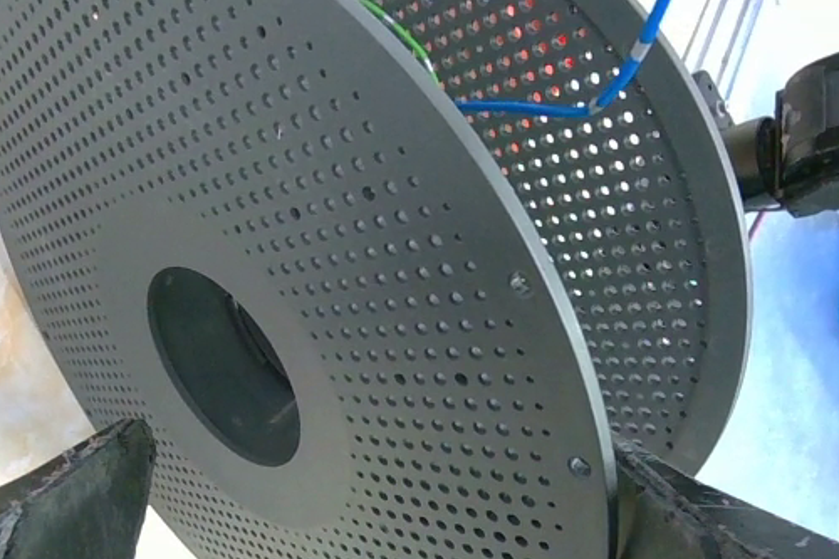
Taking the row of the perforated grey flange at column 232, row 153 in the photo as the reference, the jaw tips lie below it.
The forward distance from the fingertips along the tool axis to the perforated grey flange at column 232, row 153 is 24 millimetres.
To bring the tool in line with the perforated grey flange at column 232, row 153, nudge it left.
